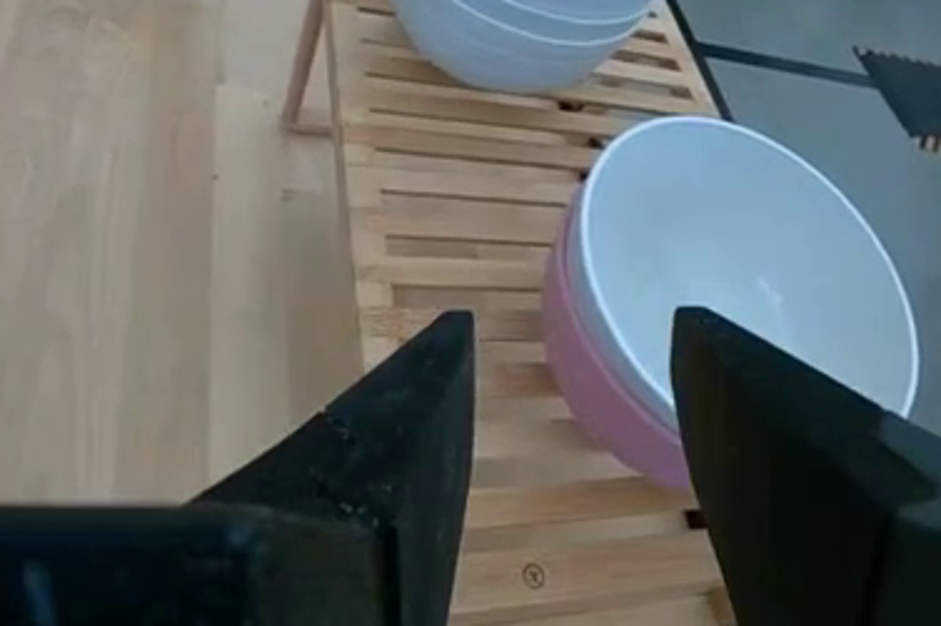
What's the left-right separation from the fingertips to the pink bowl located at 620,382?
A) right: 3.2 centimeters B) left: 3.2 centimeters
A) right: 3.2 centimeters
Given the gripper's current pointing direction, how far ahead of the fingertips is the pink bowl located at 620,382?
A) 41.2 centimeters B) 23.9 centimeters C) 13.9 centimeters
C) 13.9 centimeters
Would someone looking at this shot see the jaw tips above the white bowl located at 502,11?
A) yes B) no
B) no
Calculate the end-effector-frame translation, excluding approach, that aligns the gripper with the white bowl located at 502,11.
Left: 0.7 centimeters, up: 0.8 centimeters
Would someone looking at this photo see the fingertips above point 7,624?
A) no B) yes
B) yes
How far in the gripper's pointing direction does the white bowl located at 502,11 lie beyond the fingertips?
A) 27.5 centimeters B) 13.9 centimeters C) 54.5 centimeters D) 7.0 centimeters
A) 27.5 centimeters
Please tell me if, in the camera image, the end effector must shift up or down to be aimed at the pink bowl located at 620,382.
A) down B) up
A) down
